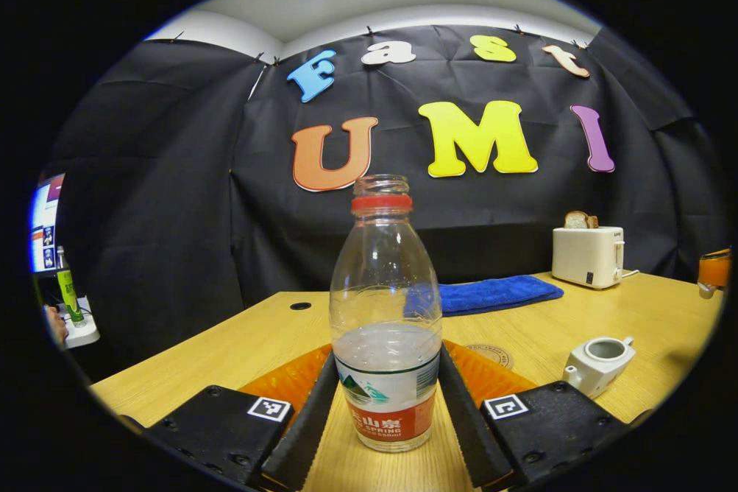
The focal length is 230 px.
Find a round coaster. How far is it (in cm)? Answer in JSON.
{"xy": [492, 352], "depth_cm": 24.9}
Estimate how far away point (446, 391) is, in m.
0.10
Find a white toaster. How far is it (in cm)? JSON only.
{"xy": [587, 247], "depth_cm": 39.6}
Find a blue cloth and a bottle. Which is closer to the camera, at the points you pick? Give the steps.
Blue cloth: pixel (505, 293), depth ~ 41.8 cm
Bottle: pixel (384, 308), depth ~ 9.9 cm
Compare the depths: 9.9 < 41.8
Closer to the camera: bottle
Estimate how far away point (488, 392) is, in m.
0.08
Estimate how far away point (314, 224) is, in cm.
65.2
